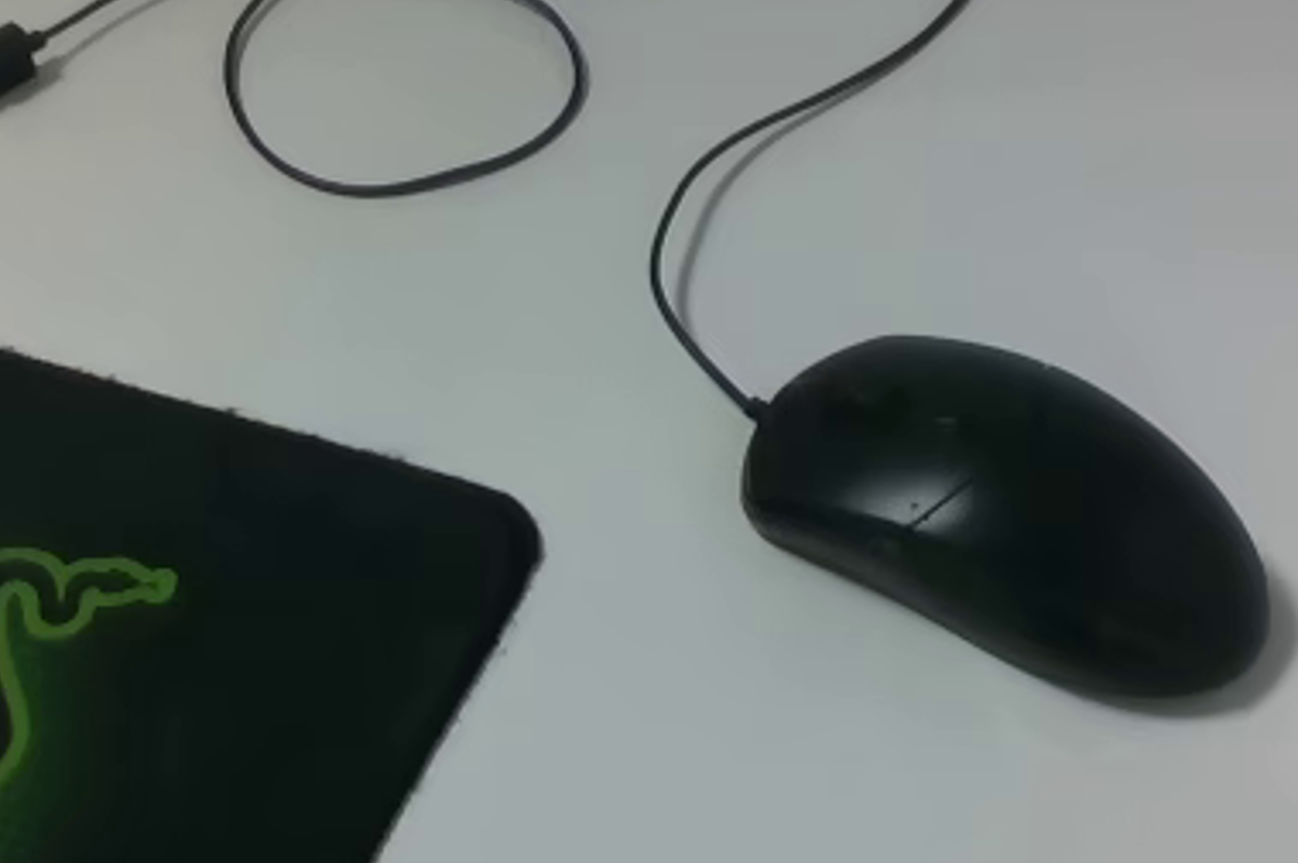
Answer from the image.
Input: What's your best estimate of how long the mouse @ (957, 474) is in m?
Output: 0.11
Input: Would the mouse @ (957, 474) go between two walls 0.1 meters apart? Yes or no?
Output: yes
Input: How far does the mouse @ (957, 474) lie from the point of view of this shot in m?
Output: 0.42
